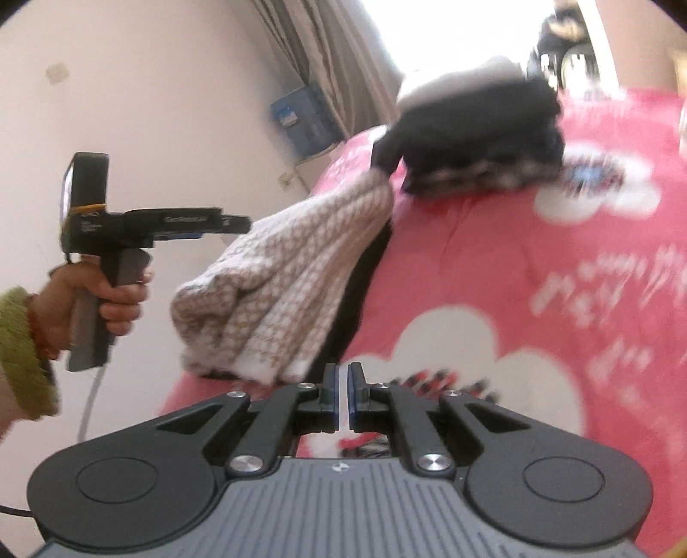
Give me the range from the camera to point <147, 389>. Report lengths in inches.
37.1 in, roughly.
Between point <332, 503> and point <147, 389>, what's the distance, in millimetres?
Around 1164 mm, point to point.
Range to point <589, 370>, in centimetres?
Around 17.9 cm.
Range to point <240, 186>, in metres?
Depth: 1.339 m.
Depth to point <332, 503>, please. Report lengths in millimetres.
Around 48 mm.
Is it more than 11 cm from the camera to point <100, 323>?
Yes.
